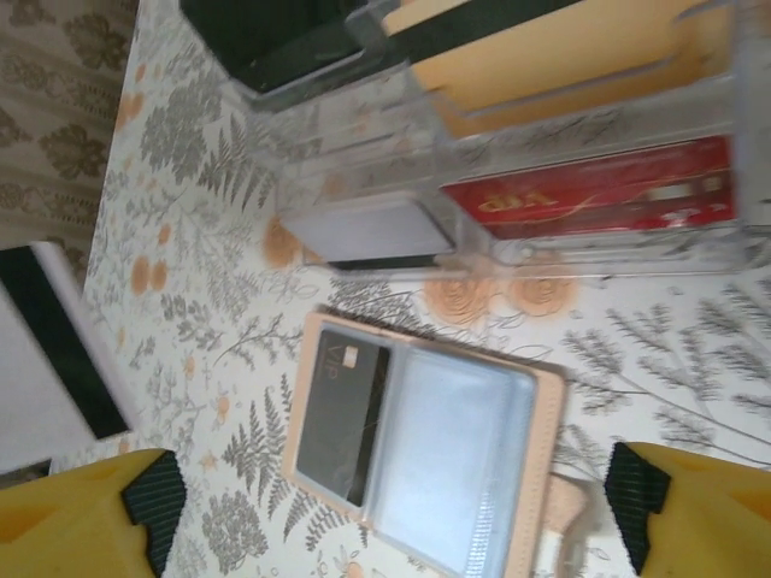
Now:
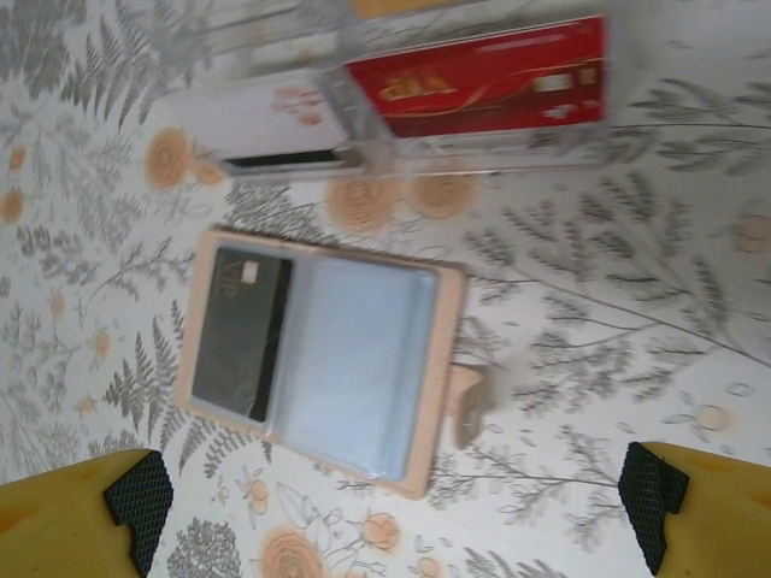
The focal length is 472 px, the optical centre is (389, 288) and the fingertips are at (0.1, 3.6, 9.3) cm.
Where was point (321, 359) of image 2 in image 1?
[416, 452]
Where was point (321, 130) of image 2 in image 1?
[419, 239]
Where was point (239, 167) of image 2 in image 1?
[341, 270]
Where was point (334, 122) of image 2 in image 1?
[432, 232]
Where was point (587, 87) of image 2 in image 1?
[712, 193]
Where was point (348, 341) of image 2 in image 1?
[443, 436]
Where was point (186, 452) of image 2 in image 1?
[290, 521]
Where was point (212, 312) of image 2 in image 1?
[316, 391]
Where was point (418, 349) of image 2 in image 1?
[515, 454]
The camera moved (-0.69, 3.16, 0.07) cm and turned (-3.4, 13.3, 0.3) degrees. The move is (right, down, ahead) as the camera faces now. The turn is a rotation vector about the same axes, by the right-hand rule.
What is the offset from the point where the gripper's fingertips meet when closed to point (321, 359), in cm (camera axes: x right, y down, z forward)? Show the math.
Same point in image 1: (416, 452)
Lens distortion: small
Without the rotation = (416, 452) rotated by (3.4, -13.3, -0.3) degrees = (307, 423)
Disparity in y = 423 - 359 = 64 px
Pixels from centre = 423 - 288 = 135 px
Depth = (focal length × move down - pixels from centre × move ahead) / disparity = (472 × 3.16 - 135 × 0.07) / 64 = (1491.52 - 9.45) / 64 = 1482.07 / 64 = 23.2 cm
Right of the camera = (x - centre x) × depth / focal length = (321 - 389) × 23.2 / 472 = -3.3 cm
Down from the camera = (y - centre y) × depth / focal length = (359 - 288) × 23.2 / 472 = 3.5 cm
From the fingertips = (right, down, depth) - fingertips = (-3.3, 3.5, 23.2) - (0.1, 3.6, 9.3) = (-3.4, -0.1, 13.9) cm
Is that point where the fingertips would close? no
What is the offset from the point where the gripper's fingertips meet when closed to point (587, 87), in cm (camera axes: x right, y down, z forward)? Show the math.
Same point in image 1: (712, 193)
Lens distortion: small
Without the rotation = (712, 193) rotated by (3.4, -13.3, -0.3) degrees = (573, 175)
Disparity in y = 175 - 87 = 88 px
Pixels from centre = 175 - 288 = -113 px
Depth = (focal length × move down - pixels from centre × move ahead) / disparity = (472 × 3.16 - (-113) × 0.07) / 88 = (1491.52 - (-7.91)) / 88 = 1499.43 / 88 = 17.0 cm
Right of the camera = (x - centre x) × depth / focal length = (587 - 389) × 17.0 / 472 = 7.1 cm
Down from the camera = (y - centre y) × depth / focal length = (87 - 288) × 17.0 / 472 = -7.2 cm
From the fingertips = (right, down, depth) - fingertips = (7.1, -7.2, 17.0) - (0.1, 3.6, 9.3) = (7.0, -10.8, 7.7) cm
Is that point where the fingertips would close? no
